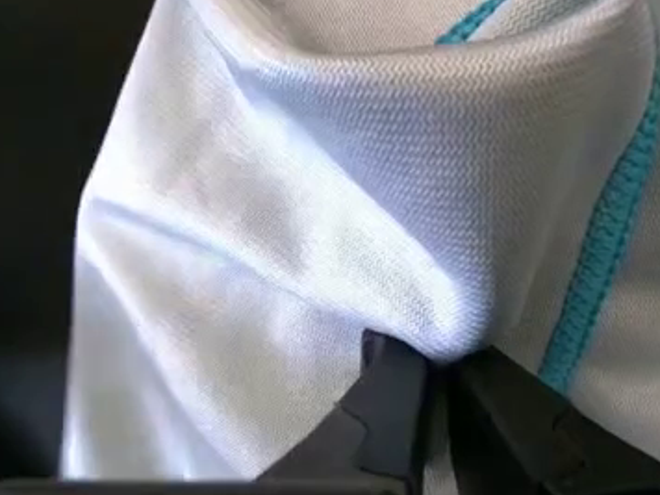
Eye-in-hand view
1. Estimate depth: the spot at column 193, row 271. A rough figure will do.
13 cm, roughly.
2. Estimate depth: the spot at column 475, row 54. A rough figure will do.
7 cm, roughly.
3. Estimate depth: the spot at column 542, row 106. A rough figure will do.
8 cm, roughly.
4. Estimate depth: the spot at column 63, row 258. A rough figure will do.
17 cm, roughly.
5. Estimate depth: the spot at column 395, row 204. A rough figure will do.
9 cm, roughly.
6. Estimate depth: the spot at column 540, row 110. A rough figure will do.
8 cm, roughly.
7. Find the depth of the spot at column 562, row 416. A rough figure will do.
It's about 7 cm away.
8. how far the spot at column 562, row 416 from the spot at column 63, row 258
A rough figure will do.
~15 cm
